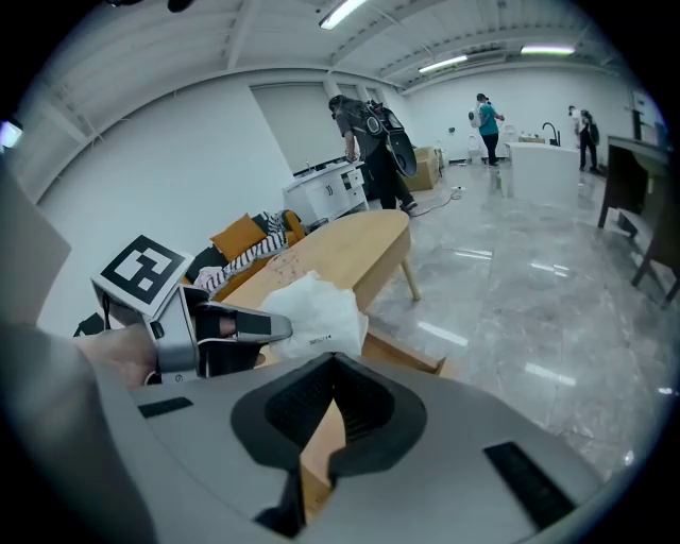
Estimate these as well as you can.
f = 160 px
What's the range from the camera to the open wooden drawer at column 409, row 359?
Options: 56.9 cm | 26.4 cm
26.4 cm
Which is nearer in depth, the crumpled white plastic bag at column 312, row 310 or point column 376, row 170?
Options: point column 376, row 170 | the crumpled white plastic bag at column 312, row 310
the crumpled white plastic bag at column 312, row 310
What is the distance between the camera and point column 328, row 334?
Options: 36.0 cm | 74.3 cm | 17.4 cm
17.4 cm
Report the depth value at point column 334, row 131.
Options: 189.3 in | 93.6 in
93.6 in
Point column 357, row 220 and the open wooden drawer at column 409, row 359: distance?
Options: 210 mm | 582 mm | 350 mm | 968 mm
582 mm
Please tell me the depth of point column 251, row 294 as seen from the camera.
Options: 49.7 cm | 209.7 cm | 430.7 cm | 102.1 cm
49.7 cm
